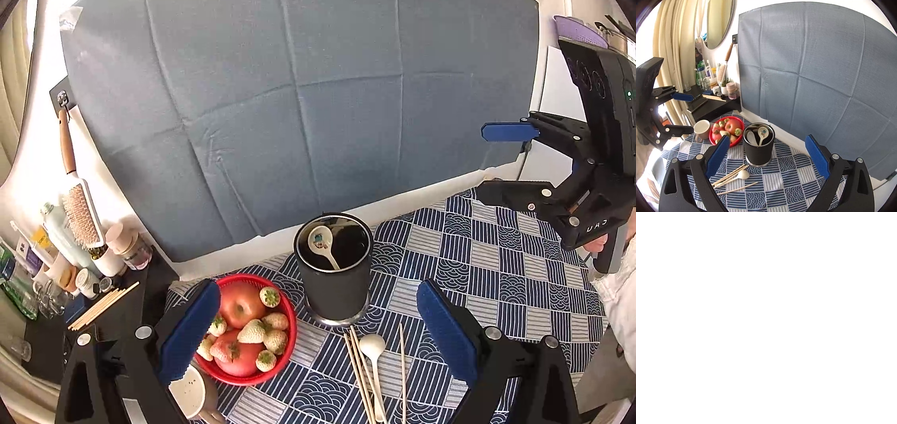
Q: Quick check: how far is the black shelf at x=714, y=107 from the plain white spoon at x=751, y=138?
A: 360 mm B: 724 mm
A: A: 360 mm
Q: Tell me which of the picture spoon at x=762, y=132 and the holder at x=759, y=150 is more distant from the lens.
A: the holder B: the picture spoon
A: B: the picture spoon
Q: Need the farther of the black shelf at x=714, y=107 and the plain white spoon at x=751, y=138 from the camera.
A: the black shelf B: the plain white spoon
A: A: the black shelf
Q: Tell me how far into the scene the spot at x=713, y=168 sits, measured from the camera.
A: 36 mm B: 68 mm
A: B: 68 mm
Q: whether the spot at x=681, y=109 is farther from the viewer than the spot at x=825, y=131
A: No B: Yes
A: B: Yes
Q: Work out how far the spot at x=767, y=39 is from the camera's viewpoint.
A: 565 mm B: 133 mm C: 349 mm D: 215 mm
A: C: 349 mm
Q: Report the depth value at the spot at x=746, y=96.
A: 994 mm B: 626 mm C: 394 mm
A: B: 626 mm
